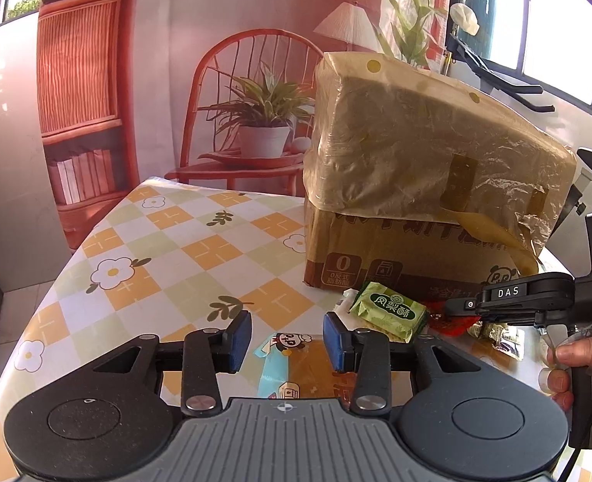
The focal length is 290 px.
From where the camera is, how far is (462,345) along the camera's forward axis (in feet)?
0.85

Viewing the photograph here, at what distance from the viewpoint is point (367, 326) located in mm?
250

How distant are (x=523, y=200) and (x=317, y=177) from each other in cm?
21.8

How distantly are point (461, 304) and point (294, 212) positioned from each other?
0.941 feet

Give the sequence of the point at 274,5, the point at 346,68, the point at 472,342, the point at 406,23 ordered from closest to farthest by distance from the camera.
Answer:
the point at 346,68 < the point at 472,342 < the point at 274,5 < the point at 406,23

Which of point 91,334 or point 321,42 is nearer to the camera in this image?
point 91,334

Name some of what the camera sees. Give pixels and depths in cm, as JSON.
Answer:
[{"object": "plastic-covered cardboard box", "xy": [406, 235], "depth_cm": 26.3}]

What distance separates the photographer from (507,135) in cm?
19.4

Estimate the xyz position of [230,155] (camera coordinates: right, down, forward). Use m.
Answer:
(-0.161, -0.211, 0.683)

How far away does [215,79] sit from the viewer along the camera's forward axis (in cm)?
54.8

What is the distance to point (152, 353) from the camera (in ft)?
0.26

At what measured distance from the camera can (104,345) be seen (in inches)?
8.11

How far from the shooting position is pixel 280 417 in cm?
5.5

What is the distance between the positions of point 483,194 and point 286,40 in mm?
586

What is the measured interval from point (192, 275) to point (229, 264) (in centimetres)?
4.6

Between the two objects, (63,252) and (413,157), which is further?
(63,252)

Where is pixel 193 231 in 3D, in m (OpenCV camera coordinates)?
(-0.139, -0.014, 0.375)

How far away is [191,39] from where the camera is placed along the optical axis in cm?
46.5
